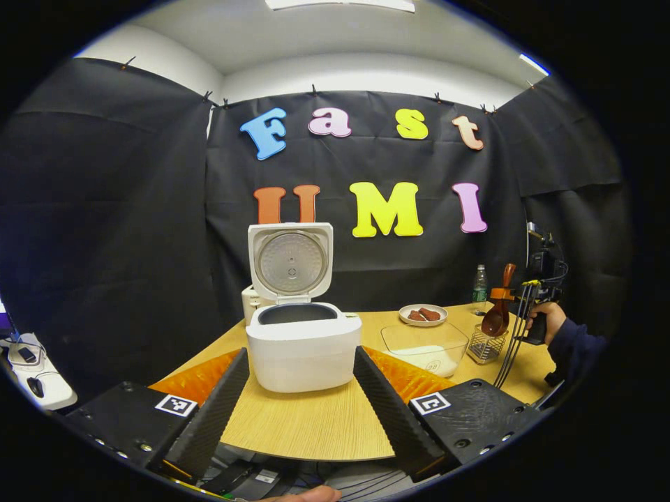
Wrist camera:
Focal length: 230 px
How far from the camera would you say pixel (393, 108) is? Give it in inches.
37.1 in.
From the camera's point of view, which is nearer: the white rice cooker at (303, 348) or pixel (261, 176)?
The white rice cooker at (303, 348).
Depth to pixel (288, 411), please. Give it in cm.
30.3 cm.
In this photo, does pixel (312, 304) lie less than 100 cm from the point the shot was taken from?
Yes.
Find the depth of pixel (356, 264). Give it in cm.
98.6 cm.
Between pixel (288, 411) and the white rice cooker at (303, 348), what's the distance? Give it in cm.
15.5 cm.
